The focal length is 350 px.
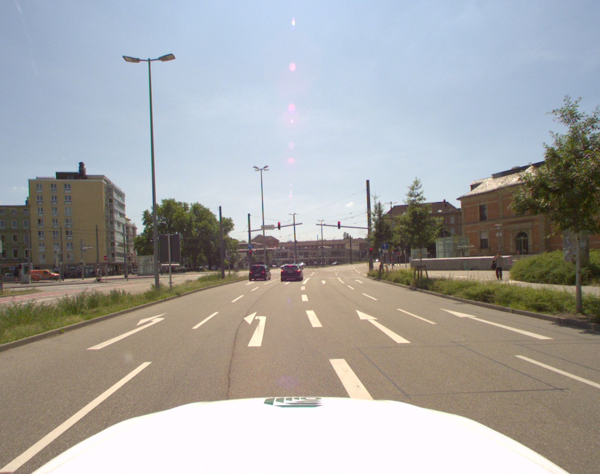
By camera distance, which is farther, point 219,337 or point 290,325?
point 290,325

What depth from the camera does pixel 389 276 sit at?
26.3 meters

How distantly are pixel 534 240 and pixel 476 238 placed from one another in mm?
9245

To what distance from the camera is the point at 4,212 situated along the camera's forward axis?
77.5 m

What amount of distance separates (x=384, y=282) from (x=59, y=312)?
20.7 m

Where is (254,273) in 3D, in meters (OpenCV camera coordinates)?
(-4.21, 3.39, 31.67)

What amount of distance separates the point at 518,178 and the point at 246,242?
32.6m

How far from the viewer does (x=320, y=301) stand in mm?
14109

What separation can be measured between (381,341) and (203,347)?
3.45m

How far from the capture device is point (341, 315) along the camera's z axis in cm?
1031

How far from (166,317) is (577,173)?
11.1 meters

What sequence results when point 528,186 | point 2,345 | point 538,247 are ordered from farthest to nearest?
point 538,247 > point 528,186 > point 2,345

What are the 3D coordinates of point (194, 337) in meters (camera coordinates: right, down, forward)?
(-2.30, 2.15, 7.37)

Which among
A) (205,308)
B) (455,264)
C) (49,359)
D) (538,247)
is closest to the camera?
(49,359)

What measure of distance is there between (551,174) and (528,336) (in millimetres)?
4279

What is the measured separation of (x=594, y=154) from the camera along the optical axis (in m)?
7.86

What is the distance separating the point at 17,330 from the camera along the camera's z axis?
7448mm

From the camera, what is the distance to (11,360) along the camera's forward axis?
5.58 meters

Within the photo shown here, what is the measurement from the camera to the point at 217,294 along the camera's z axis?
1794 cm

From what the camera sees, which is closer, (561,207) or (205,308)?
(561,207)

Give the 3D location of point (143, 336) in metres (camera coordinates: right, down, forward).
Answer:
(-3.50, 2.19, 7.56)

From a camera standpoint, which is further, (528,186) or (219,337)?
(528,186)

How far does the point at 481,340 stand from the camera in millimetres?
6832
